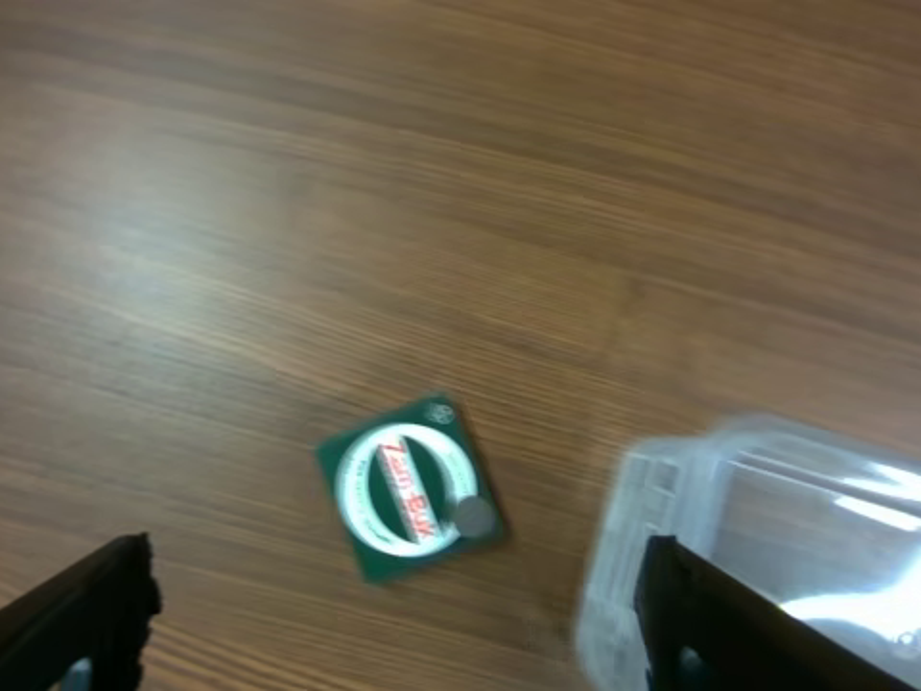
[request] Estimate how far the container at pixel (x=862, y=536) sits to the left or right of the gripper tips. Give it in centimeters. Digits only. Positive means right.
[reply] 22
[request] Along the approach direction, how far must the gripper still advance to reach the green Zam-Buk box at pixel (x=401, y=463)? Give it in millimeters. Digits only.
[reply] 147
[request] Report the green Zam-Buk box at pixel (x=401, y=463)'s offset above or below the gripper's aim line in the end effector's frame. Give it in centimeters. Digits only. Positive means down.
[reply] 9
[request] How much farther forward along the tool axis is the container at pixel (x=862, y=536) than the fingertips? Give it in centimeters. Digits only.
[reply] 15
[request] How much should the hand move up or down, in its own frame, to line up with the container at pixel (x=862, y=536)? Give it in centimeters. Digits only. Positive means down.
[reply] 14
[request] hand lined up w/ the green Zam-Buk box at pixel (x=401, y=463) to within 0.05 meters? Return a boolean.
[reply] false
